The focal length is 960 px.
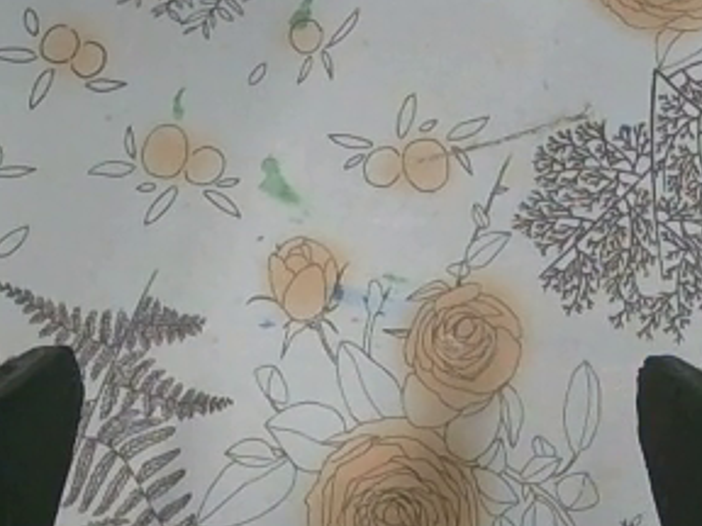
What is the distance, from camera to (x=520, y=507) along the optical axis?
21.5 centimetres

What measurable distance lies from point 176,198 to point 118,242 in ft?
0.055

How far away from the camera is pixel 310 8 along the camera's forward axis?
22.8 cm

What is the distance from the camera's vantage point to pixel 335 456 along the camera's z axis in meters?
0.216

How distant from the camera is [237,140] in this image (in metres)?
0.225

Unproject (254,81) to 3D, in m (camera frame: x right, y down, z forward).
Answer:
(-0.023, -0.043, 0.226)

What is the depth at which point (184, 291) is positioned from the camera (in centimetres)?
22.1

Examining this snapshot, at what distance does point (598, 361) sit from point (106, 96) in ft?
0.427

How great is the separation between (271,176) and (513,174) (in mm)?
56

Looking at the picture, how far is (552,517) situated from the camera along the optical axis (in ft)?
0.704

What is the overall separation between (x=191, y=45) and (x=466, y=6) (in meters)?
0.066

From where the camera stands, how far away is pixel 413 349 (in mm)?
219

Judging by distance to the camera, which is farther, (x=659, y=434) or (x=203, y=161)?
(x=203, y=161)

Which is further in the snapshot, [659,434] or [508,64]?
[508,64]

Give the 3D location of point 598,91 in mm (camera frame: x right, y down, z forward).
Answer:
(58, -41, 225)

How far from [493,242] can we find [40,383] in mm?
117

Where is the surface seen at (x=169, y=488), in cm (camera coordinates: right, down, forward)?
(-4.1, 5.1, 21.6)

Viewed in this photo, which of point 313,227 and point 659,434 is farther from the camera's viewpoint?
point 313,227

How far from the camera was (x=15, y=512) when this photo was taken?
0.127 m

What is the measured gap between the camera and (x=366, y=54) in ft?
0.743

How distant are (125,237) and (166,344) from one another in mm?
27
